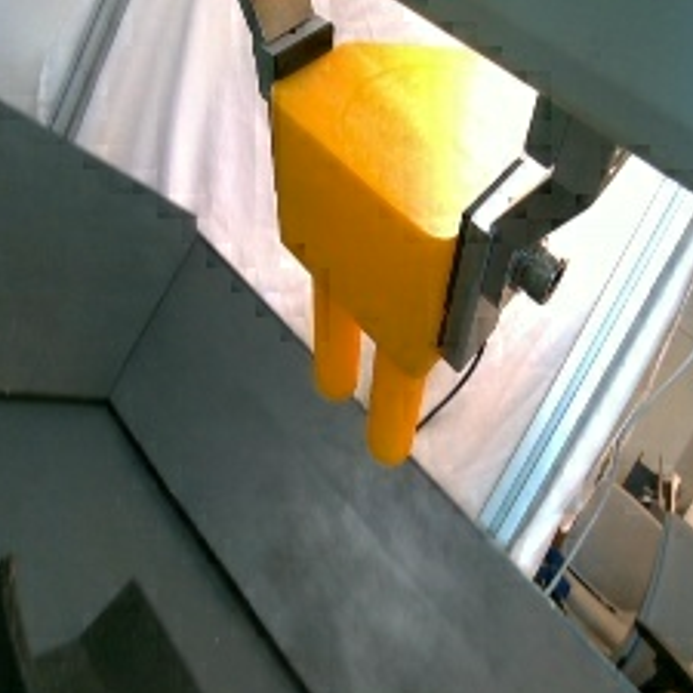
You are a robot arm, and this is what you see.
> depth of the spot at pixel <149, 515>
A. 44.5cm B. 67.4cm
A
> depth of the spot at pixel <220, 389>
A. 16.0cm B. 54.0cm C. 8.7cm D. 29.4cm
B
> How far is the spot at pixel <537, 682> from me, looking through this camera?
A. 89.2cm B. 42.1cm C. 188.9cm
B
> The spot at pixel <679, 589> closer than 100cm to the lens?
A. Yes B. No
B
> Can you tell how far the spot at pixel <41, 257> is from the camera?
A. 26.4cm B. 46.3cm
B
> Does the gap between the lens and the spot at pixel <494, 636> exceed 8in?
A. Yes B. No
A
